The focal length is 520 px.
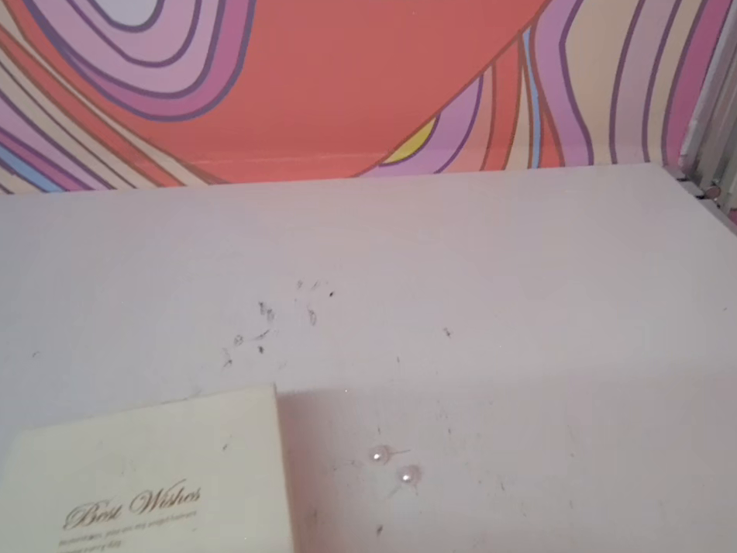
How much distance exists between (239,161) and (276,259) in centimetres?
14.2

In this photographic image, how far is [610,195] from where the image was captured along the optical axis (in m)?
0.39

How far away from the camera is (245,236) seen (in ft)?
1.17

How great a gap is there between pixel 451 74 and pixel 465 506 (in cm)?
32.5

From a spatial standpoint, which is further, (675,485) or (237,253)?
(237,253)

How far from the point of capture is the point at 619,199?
0.39m

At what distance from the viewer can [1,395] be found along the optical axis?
245 mm

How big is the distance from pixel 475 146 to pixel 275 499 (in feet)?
1.18

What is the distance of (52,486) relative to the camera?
0.540ft

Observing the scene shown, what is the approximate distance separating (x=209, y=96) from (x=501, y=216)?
0.24 m

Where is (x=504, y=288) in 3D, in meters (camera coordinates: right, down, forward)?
(0.080, 0.008, 0.303)

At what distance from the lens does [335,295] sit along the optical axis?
0.30 meters

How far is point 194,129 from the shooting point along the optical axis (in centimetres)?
43.2

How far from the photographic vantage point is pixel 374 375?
0.25 metres

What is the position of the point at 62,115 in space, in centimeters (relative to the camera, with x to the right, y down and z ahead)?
(-23.1, -11.1, 42.7)

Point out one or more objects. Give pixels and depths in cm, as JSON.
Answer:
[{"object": "cream box", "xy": [149, 547], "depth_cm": 14.6}]

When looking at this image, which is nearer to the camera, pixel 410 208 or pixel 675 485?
pixel 675 485
